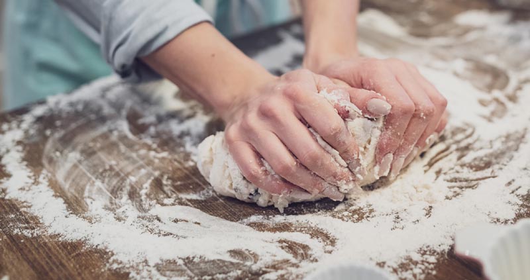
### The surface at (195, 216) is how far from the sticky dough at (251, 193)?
53 mm

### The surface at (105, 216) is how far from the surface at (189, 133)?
154 mm

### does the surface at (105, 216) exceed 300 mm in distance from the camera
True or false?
True

